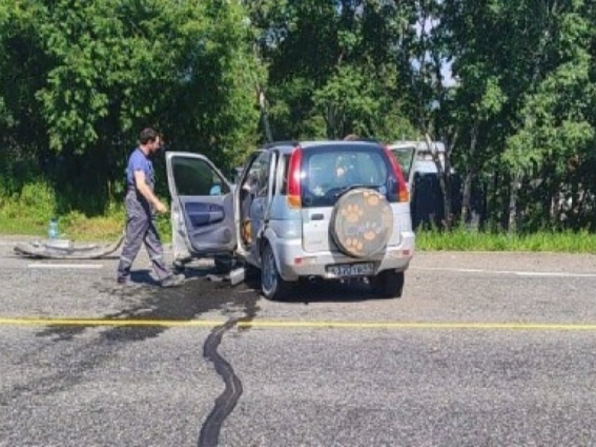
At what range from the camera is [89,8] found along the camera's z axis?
18.3 metres

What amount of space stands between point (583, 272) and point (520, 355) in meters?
5.87

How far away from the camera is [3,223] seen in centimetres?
1948

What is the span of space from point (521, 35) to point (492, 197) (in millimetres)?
5172

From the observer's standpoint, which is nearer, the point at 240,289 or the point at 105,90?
the point at 240,289

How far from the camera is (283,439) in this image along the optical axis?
4596 millimetres

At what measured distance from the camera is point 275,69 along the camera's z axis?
23.6 m

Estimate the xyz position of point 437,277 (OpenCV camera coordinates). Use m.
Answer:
(1.91, 0.75, 10.99)

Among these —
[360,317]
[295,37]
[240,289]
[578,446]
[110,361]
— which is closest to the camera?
[578,446]

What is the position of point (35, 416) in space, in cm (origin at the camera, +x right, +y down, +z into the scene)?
(-164, 120, 501)

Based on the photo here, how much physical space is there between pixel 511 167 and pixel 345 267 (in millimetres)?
10990

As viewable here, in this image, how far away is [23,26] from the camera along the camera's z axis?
18.7 metres

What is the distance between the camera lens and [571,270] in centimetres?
1223

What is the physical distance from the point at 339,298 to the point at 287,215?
4.32ft

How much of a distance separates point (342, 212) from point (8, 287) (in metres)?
4.32

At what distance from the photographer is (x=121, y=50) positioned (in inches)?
729

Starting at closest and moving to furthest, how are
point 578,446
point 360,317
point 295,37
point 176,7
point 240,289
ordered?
point 578,446
point 360,317
point 240,289
point 176,7
point 295,37

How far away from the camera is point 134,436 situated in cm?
464

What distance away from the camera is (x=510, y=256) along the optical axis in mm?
14101

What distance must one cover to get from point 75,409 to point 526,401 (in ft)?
9.68

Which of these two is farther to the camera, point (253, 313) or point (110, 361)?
point (253, 313)

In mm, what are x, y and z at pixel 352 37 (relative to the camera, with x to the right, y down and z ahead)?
(1433, -4838, 20856)

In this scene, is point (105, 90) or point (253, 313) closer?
point (253, 313)
